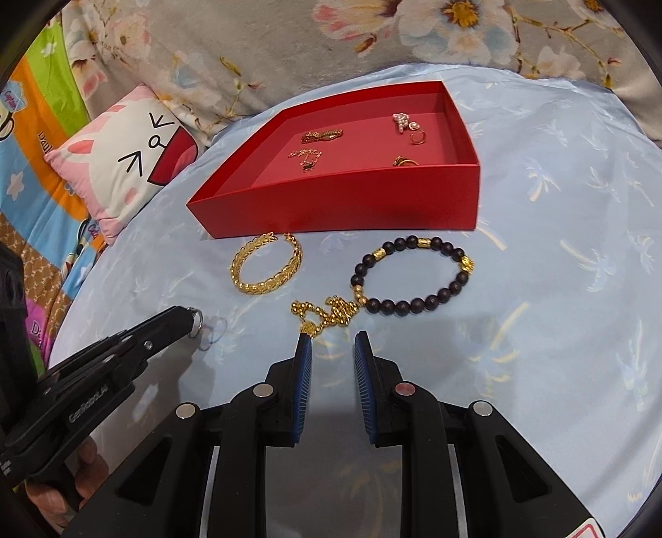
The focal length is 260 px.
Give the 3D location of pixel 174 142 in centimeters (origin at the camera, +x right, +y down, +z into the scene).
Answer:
(-40.0, -34.3, 49.2)

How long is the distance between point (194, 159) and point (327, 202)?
0.603m

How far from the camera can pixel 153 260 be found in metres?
0.275

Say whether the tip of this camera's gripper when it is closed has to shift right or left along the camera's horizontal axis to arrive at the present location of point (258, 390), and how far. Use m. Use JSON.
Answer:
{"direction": "left", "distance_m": 0.025}

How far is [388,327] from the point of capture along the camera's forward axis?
13.2 cm

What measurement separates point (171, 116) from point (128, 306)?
57.3 centimetres

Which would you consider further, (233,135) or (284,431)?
(233,135)

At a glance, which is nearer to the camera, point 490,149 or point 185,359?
point 185,359

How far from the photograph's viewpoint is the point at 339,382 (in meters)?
0.121

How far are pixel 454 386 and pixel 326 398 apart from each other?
6.2cm

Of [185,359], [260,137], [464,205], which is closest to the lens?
[464,205]

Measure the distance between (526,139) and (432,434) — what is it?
0.289 meters

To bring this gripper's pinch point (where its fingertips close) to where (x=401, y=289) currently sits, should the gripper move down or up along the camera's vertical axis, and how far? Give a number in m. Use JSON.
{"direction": "up", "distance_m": 0.030}

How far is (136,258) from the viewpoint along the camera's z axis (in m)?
0.303

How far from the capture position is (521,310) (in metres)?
0.109

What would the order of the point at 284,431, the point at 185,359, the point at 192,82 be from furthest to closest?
1. the point at 192,82
2. the point at 185,359
3. the point at 284,431

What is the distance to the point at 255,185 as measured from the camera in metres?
0.286

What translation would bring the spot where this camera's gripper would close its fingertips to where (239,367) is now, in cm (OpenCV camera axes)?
(-5.8, 1.8, 1.4)

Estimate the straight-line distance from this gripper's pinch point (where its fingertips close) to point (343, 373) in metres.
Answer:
0.014

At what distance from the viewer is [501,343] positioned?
0.104 m

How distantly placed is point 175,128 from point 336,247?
63.9 cm

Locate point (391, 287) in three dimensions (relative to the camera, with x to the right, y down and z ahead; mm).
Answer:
(34, 5, 146)

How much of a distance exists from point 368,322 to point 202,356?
0.116 metres

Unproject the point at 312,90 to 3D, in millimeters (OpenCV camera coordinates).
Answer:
(-41, -386, 423)

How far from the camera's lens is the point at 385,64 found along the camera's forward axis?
1.179ft

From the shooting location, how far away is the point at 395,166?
0.430ft
